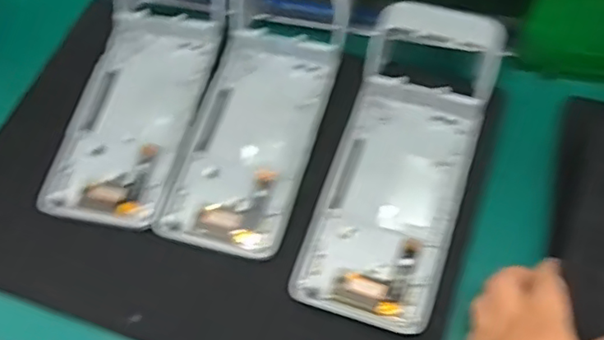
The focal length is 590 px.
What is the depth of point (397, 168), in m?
0.368
